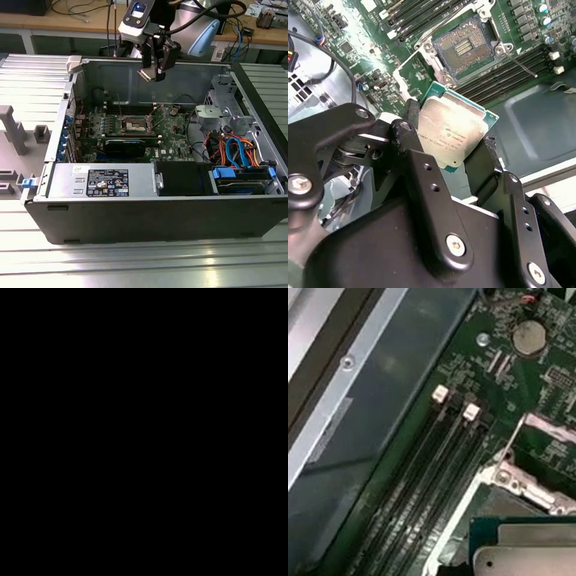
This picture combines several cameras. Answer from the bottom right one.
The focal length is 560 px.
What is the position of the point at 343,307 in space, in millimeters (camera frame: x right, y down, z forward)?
(-29, -42, 187)

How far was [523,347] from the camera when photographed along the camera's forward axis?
31.8cm

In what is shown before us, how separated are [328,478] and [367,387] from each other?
0.171ft

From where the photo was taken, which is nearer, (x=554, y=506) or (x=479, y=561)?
(x=479, y=561)

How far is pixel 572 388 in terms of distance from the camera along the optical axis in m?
0.319

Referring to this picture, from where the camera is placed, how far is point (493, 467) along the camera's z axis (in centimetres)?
32.6

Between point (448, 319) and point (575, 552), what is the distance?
19.6cm

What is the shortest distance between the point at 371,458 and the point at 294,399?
0.137 m

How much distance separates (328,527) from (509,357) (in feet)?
0.474

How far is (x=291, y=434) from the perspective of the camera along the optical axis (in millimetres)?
191

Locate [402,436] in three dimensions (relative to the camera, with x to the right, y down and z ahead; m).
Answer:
(-0.016, 0.002, 0.337)

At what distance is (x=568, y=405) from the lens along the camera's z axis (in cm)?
32.0

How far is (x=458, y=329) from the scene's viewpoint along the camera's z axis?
33.0 cm

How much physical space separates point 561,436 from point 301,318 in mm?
182

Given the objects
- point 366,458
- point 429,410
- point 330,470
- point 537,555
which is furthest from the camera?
point 429,410

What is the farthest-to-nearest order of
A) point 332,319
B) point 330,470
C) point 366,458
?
1. point 366,458
2. point 330,470
3. point 332,319

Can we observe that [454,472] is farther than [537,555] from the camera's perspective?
Yes

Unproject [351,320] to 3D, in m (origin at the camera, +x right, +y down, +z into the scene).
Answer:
(-0.026, -0.037, 0.187)

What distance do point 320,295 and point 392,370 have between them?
0.125m

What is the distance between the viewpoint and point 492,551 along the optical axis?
0.151 m

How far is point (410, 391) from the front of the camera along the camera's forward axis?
0.322 m

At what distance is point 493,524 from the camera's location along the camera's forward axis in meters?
0.156

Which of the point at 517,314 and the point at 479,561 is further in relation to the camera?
the point at 517,314
